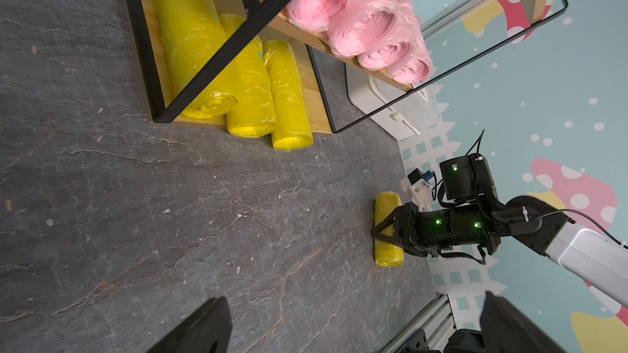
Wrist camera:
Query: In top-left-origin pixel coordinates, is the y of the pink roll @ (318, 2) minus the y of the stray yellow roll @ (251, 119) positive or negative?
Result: negative
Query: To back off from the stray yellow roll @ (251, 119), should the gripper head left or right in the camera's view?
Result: right
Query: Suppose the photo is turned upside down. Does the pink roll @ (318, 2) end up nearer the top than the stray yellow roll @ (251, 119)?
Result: no
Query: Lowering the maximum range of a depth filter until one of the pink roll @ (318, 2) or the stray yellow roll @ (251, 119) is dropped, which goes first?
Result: the stray yellow roll
